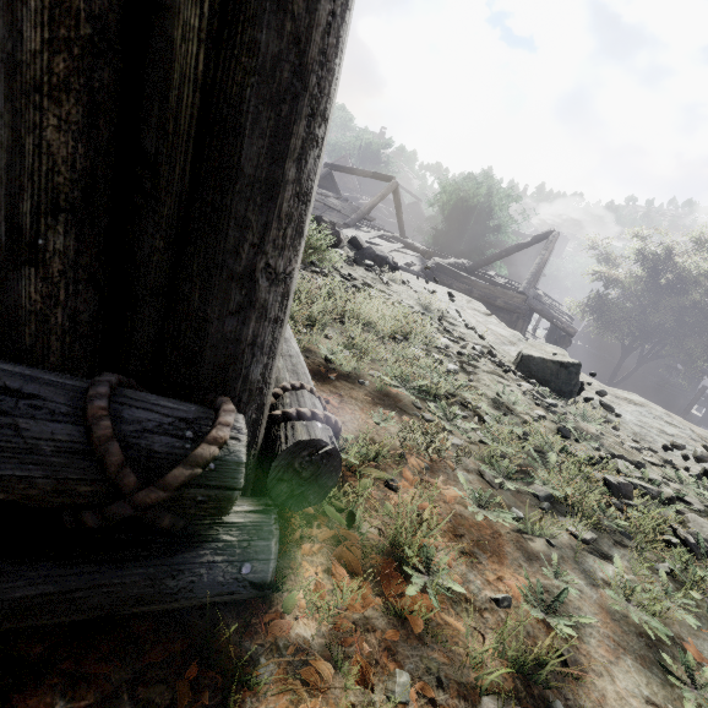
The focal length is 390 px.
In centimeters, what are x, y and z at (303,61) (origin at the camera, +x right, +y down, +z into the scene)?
(-10, -55, 75)

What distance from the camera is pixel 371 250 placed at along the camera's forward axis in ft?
24.2

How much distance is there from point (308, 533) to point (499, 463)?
4.00 feet

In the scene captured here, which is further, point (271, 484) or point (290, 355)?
point (290, 355)

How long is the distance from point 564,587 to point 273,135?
1.60 m

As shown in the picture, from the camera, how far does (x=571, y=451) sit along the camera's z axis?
7.82 ft

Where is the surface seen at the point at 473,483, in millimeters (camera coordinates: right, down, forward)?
(578, 623, 1880)

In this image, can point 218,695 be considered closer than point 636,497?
Yes

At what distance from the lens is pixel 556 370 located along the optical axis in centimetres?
405

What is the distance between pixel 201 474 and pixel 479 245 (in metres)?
35.3

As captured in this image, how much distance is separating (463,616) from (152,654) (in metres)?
0.87

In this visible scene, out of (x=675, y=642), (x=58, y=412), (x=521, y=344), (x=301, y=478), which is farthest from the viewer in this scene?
(x=521, y=344)

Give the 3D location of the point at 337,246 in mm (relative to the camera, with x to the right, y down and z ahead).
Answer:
(-305, -2029, 7426)

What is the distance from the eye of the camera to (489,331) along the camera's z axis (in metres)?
6.31

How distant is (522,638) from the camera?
1.09 metres

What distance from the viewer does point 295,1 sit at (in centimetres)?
71

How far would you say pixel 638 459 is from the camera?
3046 mm

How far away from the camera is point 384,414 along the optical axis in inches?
87.1

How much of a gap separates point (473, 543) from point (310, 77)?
1.57 metres

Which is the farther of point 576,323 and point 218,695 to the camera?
point 576,323

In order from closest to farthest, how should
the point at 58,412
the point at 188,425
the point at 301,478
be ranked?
the point at 58,412 → the point at 188,425 → the point at 301,478

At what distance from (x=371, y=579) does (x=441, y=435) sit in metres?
0.92

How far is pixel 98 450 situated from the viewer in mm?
660
